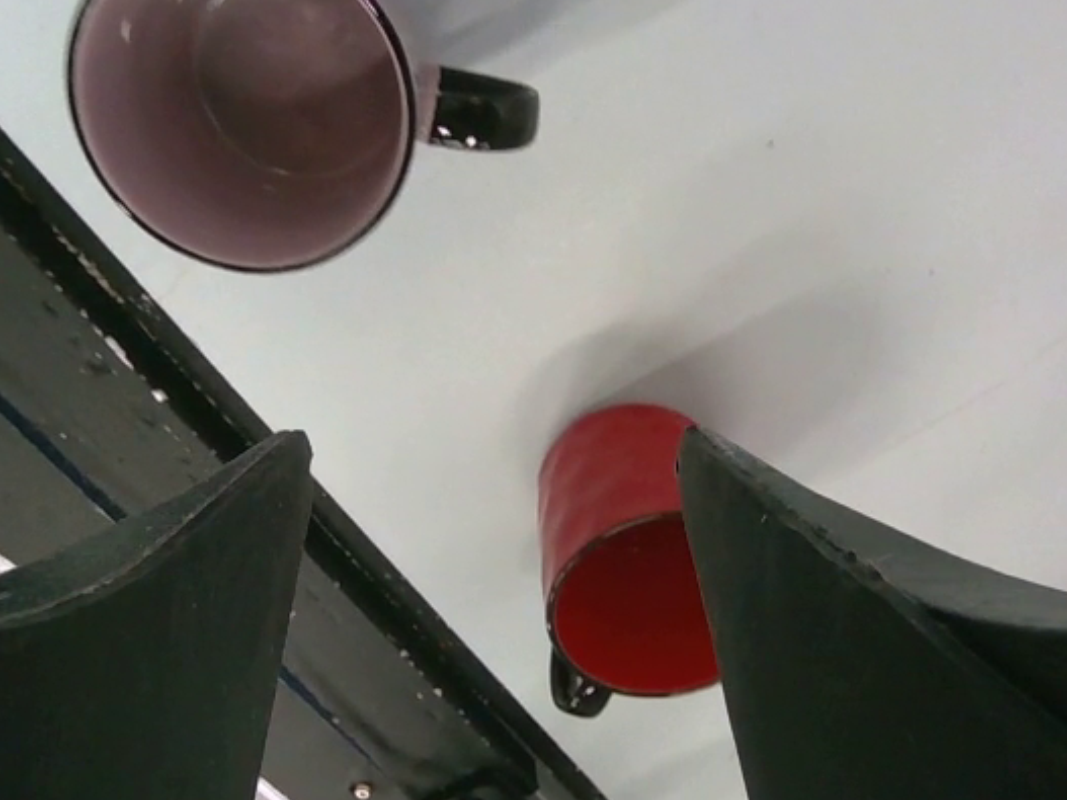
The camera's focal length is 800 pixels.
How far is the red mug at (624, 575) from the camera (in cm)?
31.3
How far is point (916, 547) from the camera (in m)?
0.089
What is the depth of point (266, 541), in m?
0.120
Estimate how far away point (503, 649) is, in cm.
40.6
